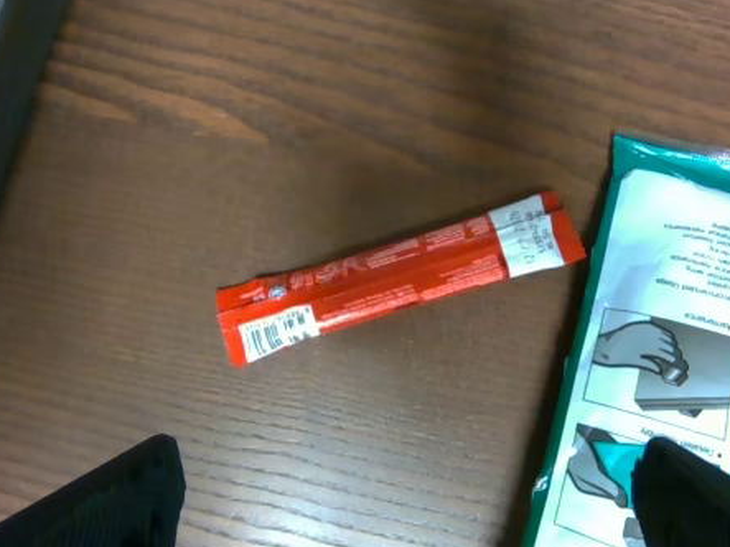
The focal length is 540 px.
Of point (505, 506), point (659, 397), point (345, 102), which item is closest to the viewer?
point (659, 397)

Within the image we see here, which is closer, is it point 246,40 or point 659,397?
point 659,397

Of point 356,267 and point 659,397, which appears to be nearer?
point 659,397

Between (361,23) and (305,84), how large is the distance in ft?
0.128

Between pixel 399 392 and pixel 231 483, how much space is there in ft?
0.265

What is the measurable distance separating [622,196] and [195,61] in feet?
0.655

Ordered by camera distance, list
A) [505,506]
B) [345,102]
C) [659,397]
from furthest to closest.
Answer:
[345,102] → [505,506] → [659,397]

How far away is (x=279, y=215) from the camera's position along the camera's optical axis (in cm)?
24.1

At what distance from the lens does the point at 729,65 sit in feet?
0.783

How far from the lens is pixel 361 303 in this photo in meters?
0.225

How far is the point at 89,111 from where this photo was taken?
0.820 ft

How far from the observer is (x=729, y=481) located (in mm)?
70

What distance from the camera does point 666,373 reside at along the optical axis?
0.632 feet

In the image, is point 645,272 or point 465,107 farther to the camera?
point 465,107

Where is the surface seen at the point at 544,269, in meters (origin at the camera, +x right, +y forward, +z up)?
(0.080, 0.233, 0.002)

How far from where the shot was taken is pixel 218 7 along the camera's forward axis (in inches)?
9.94

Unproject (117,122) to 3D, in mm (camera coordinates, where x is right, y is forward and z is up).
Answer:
(-111, 249, 68)

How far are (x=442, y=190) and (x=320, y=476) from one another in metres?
0.136

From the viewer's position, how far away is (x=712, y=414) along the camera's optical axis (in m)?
0.186

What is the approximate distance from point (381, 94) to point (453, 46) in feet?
0.134

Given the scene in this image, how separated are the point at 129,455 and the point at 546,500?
6.17 inches

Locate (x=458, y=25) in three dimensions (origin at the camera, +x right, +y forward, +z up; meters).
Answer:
(0.044, 0.247, 0.115)

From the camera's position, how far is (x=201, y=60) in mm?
250
